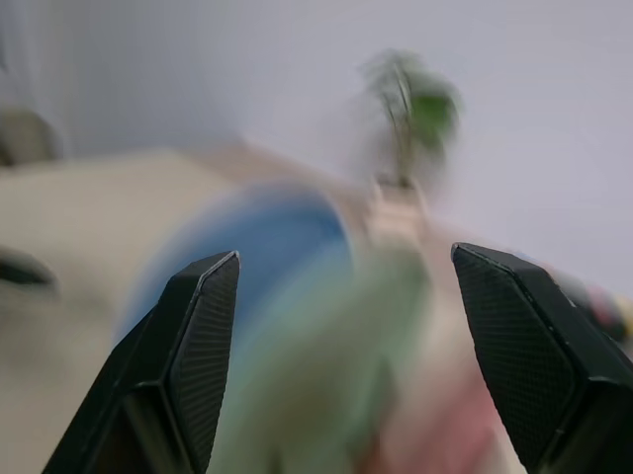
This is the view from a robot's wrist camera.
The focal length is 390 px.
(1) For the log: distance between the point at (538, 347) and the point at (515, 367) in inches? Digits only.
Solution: 0.4
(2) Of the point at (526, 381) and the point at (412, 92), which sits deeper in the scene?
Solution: point at (412, 92)
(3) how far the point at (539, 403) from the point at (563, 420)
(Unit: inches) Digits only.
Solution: 0.2
